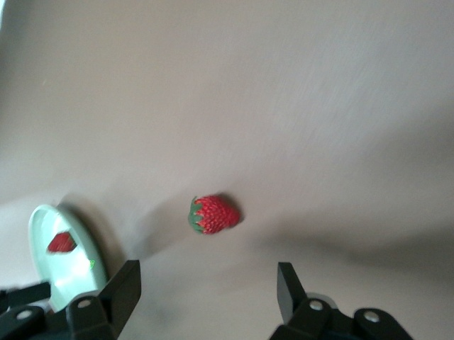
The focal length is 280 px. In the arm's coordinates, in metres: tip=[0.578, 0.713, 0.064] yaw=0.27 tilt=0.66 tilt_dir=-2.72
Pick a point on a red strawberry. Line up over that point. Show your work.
Red strawberry: at (211, 215)
Where the gripper would land: (263, 233)
Error right in the picture ≈ -0.038 m
Error up in the picture ≈ 0.013 m
Picture right, in the arm's axes = (cos(yaw), sin(yaw)) = (cos(0.27), sin(0.27)) = (0.964, 0.267)
Picture up, in the arm's axes = (-sin(yaw), cos(yaw)) = (-0.267, 0.964)
Move = error right × picture right + error up × picture up = -0.038 × (0.964, 0.267) + 0.013 × (-0.267, 0.964) = (-0.040, 0.002) m
Target = tip + move = (0.578, 0.713) + (-0.040, 0.002) = (0.538, 0.715) m
Length of the move = √((-0.040)² + 0.002²) = 0.040 m
Lined up before moving (within 0.02 m)? 0.040 ≥ 0.02, so no
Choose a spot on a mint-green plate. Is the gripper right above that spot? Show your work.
Mint-green plate: at (74, 273)
Where the gripper would land: (263, 233)
Error right in the picture ≈ -0.323 m
Error up in the picture ≈ -0.146 m
Picture right, in the arm's axes = (cos(yaw), sin(yaw)) = (cos(0.27), sin(0.27)) = (0.964, 0.267)
Picture up, in the arm's axes = (-sin(yaw), cos(yaw)) = (-0.267, 0.964)
Move = error right × picture right + error up × picture up = -0.323 × (0.964, 0.267) + (-0.146) × (-0.267, 0.964) = (-0.272, -0.227) m
Target = tip + move = (0.578, 0.713) + (-0.272, -0.227) = (0.306, 0.486) m
Length of the move = √((-0.272)² + (-0.227)²) = 0.354 m
Lined up (within 0.02 m)? 0.354 ≥ 0.02, so no
